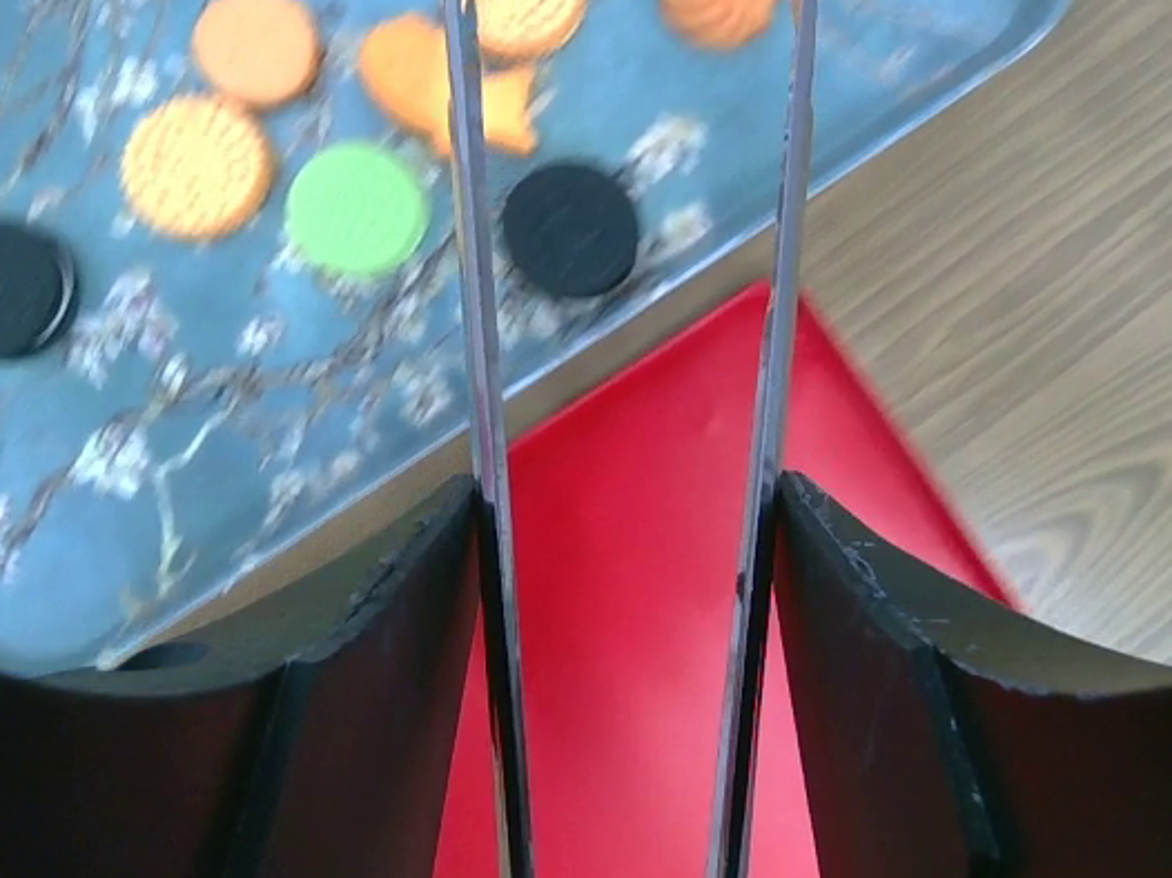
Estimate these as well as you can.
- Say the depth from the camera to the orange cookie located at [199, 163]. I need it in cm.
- 28.2 centimetres
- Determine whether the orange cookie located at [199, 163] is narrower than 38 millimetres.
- Nope
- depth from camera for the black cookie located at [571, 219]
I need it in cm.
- 28.5 centimetres
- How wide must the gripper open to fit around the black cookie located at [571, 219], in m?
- 0.044 metres
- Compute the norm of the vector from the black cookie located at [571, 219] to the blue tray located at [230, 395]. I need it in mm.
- 126 millimetres
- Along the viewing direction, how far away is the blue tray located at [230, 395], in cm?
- 28.5 centimetres
